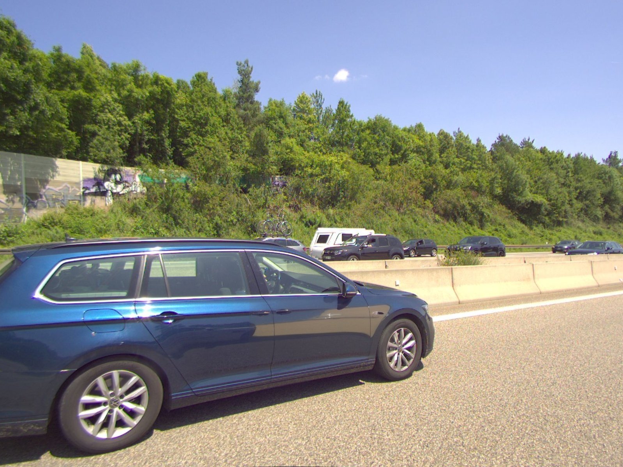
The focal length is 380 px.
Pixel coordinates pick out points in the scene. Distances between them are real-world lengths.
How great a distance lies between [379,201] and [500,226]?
2332 centimetres

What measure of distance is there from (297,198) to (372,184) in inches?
425

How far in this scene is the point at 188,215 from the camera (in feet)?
103

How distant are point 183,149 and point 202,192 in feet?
20.2

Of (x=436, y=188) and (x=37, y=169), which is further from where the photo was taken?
(x=436, y=188)

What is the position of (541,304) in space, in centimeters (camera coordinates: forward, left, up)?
(866, -506, -152)

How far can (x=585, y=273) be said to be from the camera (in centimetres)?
1276

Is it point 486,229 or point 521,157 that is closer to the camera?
point 486,229

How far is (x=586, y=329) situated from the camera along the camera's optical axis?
21.1 feet

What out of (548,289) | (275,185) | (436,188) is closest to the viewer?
(548,289)

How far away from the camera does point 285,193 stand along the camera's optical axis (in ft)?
136

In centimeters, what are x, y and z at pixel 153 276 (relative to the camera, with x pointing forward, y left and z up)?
(280, 117, -31)

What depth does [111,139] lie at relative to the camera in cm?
3119

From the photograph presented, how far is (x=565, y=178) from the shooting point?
71414 millimetres

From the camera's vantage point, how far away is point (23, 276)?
8.15ft

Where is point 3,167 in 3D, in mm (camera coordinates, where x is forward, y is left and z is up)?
(24535, 20354, 4218)

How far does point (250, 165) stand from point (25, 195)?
19.1m

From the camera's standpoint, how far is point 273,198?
127 ft

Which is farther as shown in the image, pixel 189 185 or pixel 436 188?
pixel 436 188

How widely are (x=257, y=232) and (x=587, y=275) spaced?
976 inches

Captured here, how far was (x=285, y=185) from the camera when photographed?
4119 cm

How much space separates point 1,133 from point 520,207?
66.8 meters

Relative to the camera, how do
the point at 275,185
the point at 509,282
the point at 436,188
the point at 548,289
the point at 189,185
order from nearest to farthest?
1. the point at 509,282
2. the point at 548,289
3. the point at 189,185
4. the point at 275,185
5. the point at 436,188
